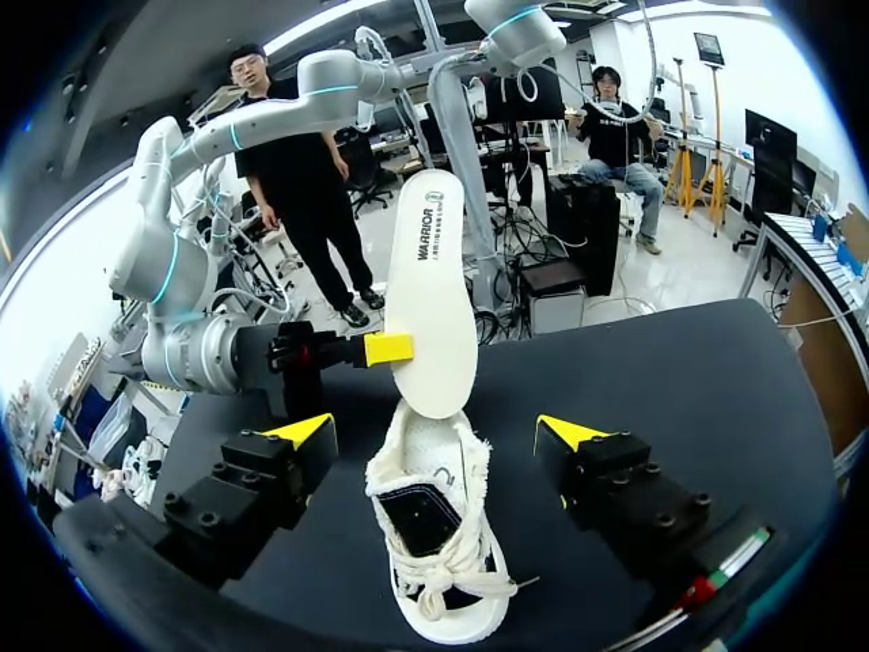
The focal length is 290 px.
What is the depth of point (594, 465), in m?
0.064
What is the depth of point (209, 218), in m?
1.244
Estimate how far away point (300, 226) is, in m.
1.291
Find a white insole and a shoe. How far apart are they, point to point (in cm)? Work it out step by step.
White insole: pixel (435, 298), depth ≈ 24.6 cm
Shoe: pixel (435, 542), depth ≈ 15.3 cm
Difference across the image ≈ 17.1 cm
Depth difference = 24.6 - 15.3 = 9.3 cm
Straight-line distance = √(difference across the image² + depth difference²) = √(17.1² + 9.3²) = 19.5 cm
